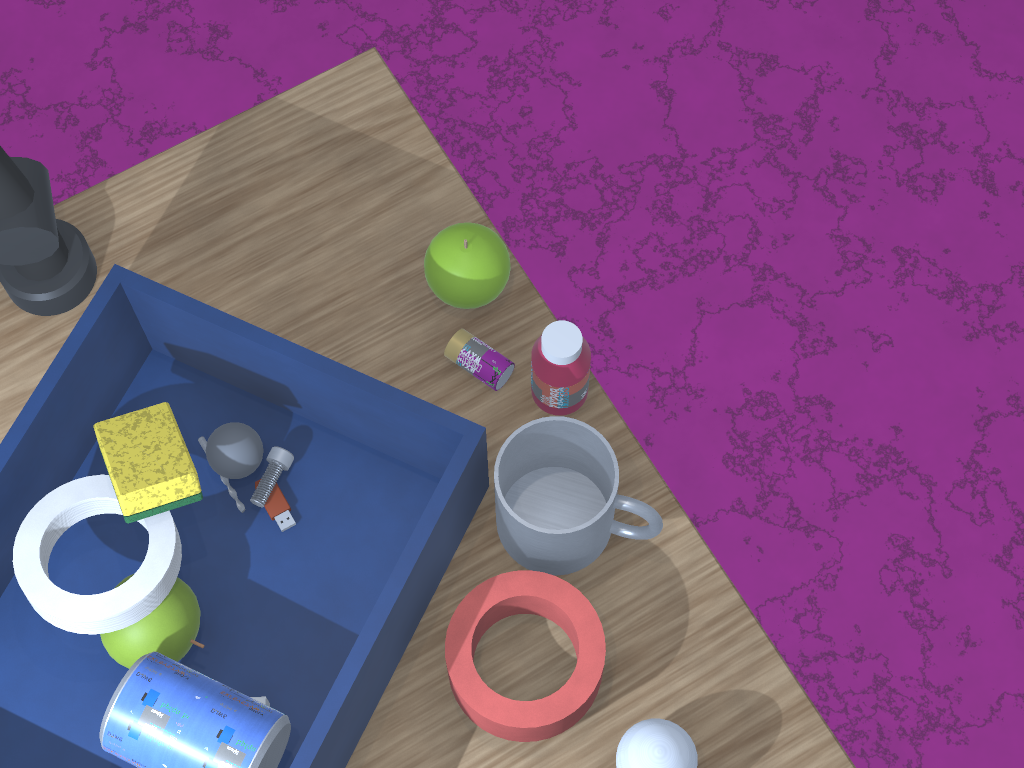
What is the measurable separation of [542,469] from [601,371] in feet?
2.596

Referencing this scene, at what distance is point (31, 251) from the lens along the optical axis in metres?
1.281

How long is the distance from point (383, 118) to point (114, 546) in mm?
420

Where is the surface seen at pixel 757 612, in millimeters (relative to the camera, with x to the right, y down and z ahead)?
(281, 262, 1972)

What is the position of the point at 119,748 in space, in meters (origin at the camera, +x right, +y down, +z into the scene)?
(-0.262, 0.244, 1.151)

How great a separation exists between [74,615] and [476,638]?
0.283m

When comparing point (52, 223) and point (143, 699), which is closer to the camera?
point (143, 699)

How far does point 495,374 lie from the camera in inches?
51.94

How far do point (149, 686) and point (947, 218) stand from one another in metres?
1.357

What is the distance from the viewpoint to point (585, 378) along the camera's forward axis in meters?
1.289

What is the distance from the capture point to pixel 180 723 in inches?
44.82

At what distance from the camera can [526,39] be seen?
2.282 meters

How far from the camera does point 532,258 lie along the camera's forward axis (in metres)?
2.154

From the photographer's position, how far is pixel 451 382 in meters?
1.343

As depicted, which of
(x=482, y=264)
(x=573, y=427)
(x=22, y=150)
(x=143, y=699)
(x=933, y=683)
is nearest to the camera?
(x=143, y=699)

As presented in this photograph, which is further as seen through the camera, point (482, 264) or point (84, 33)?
point (84, 33)

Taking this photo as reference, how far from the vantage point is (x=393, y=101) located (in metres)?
1.445
